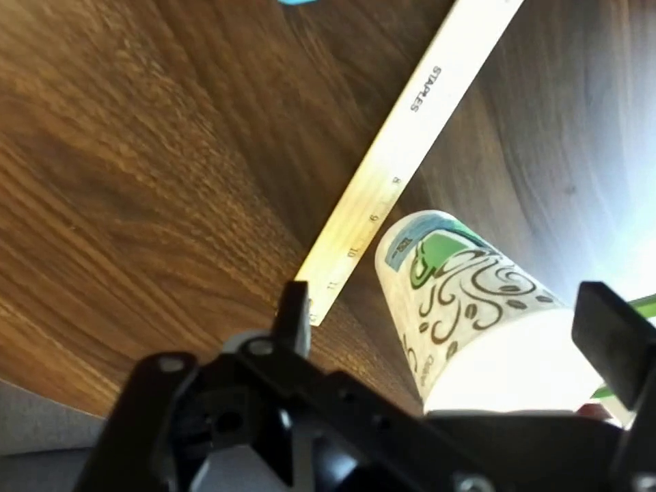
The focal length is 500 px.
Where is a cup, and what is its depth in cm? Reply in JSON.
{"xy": [496, 359], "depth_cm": 20.2}
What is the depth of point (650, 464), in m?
0.07
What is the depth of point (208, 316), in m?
0.30
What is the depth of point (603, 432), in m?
0.09
